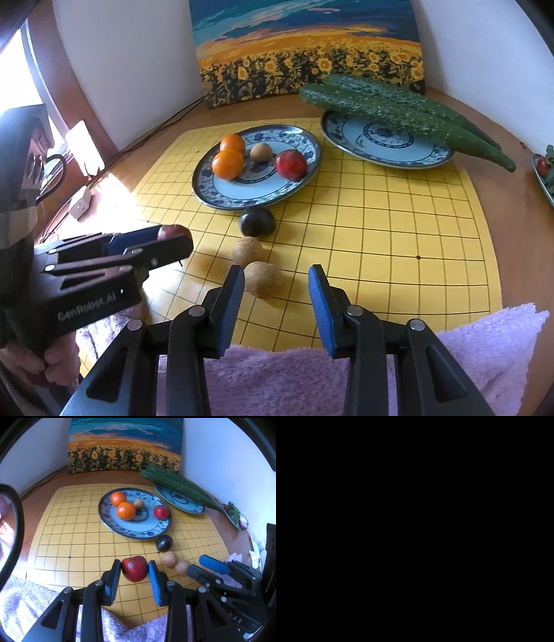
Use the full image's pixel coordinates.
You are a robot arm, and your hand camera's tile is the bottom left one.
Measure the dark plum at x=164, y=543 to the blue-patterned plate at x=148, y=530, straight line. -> roughly 4.3 cm
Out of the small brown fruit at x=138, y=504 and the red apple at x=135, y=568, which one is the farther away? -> the small brown fruit
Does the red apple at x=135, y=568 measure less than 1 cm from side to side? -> nope
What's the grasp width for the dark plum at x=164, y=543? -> roughly 2.5 cm
